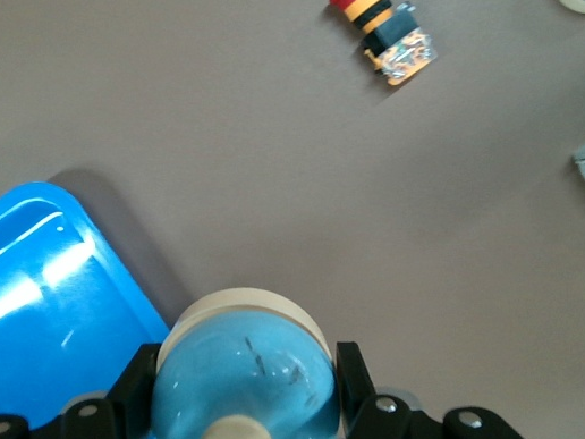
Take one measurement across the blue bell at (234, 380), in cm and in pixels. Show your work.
Physical size ≈ 5.3 cm
Opposite edges: (155, 380), (335, 380)
Size in the image = 335 − 155 = 180 px
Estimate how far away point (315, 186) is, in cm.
32.9
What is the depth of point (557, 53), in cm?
31.3
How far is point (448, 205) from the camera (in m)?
0.328
